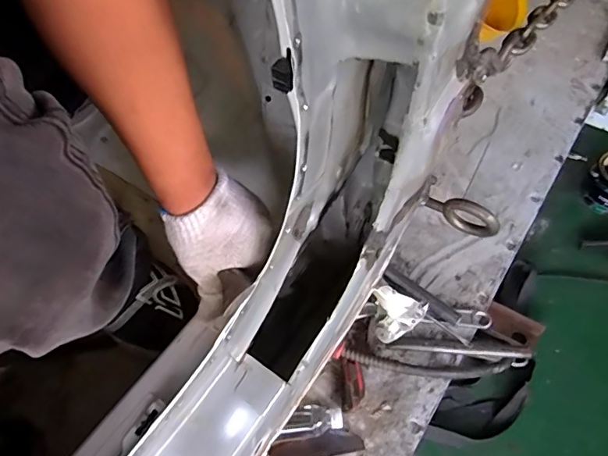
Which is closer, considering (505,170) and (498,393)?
(505,170)

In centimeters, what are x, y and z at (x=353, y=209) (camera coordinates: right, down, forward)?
(6.6, -2.5, 66.2)

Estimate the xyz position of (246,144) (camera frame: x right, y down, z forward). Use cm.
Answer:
(-7.9, -11.4, 67.9)

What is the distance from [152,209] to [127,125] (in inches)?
12.63

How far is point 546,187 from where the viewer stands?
44.13 inches

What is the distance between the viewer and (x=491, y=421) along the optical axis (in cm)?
132.8

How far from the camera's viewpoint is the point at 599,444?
1308 mm

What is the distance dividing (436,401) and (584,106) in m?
0.874

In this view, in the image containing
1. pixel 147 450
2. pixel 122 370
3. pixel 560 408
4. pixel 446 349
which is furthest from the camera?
pixel 560 408

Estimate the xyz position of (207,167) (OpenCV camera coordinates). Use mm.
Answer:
(-85, -53, 433)

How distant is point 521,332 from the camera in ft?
4.784

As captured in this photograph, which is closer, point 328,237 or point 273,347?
point 273,347

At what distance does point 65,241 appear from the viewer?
0.198m

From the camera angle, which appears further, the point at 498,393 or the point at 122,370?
the point at 498,393

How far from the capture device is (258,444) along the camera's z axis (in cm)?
48.0

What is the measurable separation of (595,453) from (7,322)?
152.2 centimetres

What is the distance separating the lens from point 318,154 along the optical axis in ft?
1.335

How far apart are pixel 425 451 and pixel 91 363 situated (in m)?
1.045

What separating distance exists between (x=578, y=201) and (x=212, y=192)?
1.629 m

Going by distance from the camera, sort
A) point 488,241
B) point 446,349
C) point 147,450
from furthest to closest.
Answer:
point 488,241
point 446,349
point 147,450

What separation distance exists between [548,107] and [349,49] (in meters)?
1.110

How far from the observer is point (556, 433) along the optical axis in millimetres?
1331

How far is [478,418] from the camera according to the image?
4.392 feet
